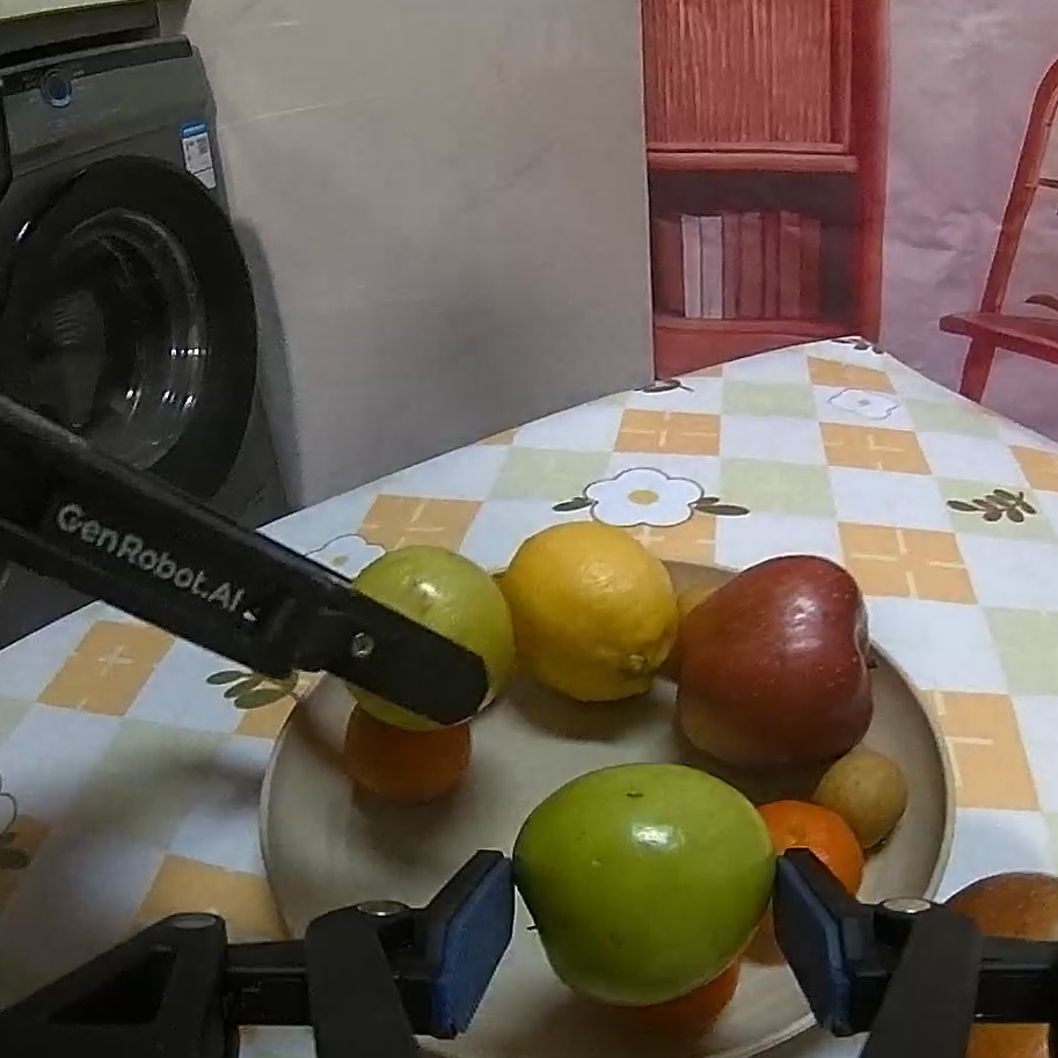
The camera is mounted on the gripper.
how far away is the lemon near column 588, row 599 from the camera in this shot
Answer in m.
0.252 m
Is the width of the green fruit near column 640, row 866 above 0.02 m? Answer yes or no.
yes
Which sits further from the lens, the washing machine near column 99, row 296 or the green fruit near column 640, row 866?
the washing machine
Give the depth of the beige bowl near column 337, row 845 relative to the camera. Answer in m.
0.234 m
